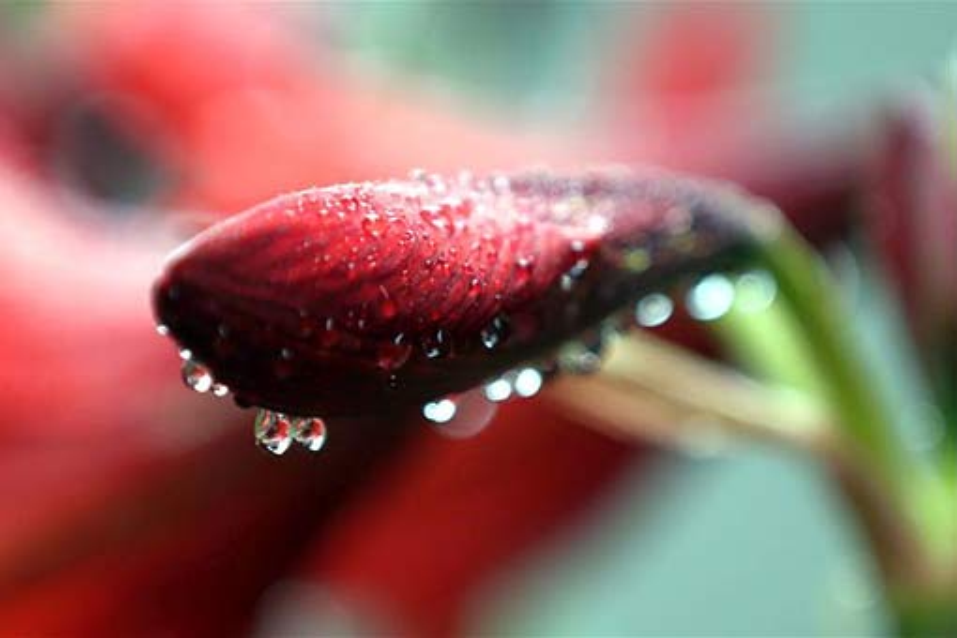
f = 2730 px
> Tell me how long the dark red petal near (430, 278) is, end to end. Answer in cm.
5.0 cm
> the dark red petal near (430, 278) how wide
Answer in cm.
1.8 cm
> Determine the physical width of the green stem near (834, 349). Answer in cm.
0.6 cm
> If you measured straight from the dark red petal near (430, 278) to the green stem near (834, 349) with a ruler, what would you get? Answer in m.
0.119 m
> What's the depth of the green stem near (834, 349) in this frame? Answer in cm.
34.2 cm
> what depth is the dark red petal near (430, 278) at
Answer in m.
0.233 m
